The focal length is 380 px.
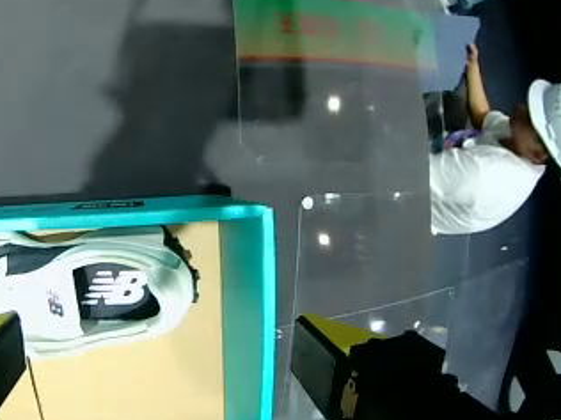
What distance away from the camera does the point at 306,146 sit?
0.41m

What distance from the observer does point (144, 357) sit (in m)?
0.35

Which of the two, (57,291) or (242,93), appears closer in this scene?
(57,291)

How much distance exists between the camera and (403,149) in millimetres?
456

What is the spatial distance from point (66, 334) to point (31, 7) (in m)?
0.33

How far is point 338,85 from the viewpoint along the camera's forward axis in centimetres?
41.5

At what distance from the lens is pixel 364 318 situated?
1.495 feet

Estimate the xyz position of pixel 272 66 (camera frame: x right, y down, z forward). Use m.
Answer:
(-0.003, -0.153, 0.384)

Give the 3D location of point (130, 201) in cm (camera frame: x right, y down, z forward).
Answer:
(-13.1, -0.7, 31.1)

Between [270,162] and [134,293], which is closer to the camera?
[134,293]

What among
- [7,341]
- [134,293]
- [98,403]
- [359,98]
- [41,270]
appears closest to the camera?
[7,341]

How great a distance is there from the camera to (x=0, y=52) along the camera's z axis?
27.7 centimetres

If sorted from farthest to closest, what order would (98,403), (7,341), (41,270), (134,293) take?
1. (98,403)
2. (134,293)
3. (41,270)
4. (7,341)

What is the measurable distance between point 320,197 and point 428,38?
0.29 metres

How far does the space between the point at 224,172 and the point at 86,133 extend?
5.64 inches

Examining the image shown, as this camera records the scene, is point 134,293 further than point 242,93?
No

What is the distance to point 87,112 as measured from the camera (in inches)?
12.56

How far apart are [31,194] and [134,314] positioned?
0.16 meters

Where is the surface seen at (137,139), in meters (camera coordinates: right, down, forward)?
(-0.137, -0.069, 0.340)

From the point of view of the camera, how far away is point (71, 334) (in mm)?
239

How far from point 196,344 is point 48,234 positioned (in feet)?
0.62

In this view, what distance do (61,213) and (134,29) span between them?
22.1cm

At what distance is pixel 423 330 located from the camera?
50.0 centimetres
